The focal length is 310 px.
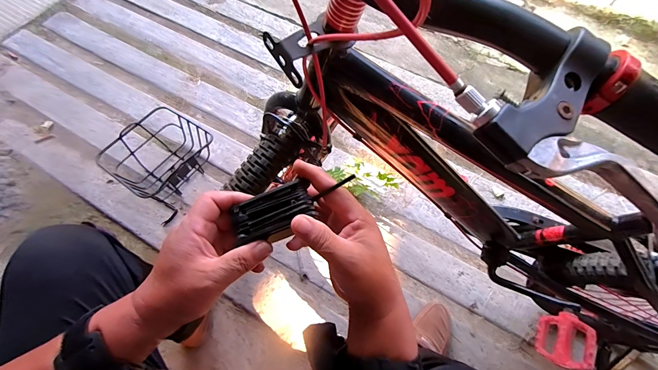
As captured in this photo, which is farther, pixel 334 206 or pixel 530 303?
pixel 530 303

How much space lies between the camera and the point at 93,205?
98.3 cm

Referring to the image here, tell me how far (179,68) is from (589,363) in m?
1.42

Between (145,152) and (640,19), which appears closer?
(145,152)

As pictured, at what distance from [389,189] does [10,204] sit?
123.5cm

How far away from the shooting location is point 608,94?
14.8cm

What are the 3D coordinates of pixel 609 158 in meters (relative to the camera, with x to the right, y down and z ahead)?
(0.126, -0.012, 0.138)

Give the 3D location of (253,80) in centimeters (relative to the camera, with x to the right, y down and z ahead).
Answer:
(-29.3, -40.8, 119.1)

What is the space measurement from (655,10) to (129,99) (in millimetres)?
2294

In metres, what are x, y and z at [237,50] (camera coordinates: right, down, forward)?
(-0.386, -0.564, 1.283)

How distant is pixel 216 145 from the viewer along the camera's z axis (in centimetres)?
104.7

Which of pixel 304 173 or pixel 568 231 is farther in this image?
pixel 568 231

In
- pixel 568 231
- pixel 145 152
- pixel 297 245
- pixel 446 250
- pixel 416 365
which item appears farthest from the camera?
pixel 145 152

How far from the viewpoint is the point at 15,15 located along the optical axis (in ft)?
4.40

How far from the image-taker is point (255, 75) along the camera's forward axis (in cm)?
119.5

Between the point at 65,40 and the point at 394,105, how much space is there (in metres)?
1.56

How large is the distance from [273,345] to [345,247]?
25.52 inches

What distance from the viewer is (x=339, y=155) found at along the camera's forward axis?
3.343 feet

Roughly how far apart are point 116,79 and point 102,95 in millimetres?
88

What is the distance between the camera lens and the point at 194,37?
1.28 m

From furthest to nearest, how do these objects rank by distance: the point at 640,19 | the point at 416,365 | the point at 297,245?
the point at 640,19 → the point at 297,245 → the point at 416,365

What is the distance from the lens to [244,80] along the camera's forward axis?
1.19m

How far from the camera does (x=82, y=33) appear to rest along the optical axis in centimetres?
123.7
